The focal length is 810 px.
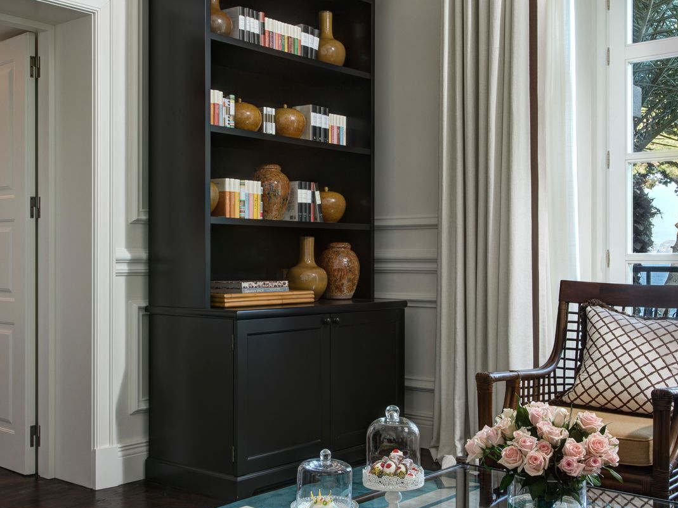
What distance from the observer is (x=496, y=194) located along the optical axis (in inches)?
153

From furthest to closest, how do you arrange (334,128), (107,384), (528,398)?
1. (334,128)
2. (107,384)
3. (528,398)

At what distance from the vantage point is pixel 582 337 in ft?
10.3

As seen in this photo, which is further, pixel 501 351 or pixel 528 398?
pixel 501 351

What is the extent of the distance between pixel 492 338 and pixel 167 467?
63.5 inches

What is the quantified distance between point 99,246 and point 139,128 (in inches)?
23.3

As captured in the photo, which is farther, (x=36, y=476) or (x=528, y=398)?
(x=36, y=476)

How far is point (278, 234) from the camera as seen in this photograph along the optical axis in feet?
14.0

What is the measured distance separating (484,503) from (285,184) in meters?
2.24

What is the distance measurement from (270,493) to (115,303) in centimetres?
108

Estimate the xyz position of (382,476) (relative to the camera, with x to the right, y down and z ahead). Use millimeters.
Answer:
(108, 549, 1988)

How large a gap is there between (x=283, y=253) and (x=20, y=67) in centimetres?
156

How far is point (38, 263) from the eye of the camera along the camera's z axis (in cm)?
377

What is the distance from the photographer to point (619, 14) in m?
4.09

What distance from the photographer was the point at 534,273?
3.80m

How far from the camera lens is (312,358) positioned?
3.68 meters

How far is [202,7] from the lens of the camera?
3.47 meters

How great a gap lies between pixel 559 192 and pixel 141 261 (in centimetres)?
197

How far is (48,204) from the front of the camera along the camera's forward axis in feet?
12.2

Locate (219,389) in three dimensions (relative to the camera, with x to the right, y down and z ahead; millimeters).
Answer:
(-504, 572, 3398)

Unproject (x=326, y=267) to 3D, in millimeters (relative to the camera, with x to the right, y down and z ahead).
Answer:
(-66, 71, 4199)

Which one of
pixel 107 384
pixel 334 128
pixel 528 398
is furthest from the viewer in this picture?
pixel 334 128

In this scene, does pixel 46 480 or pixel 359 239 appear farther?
pixel 359 239
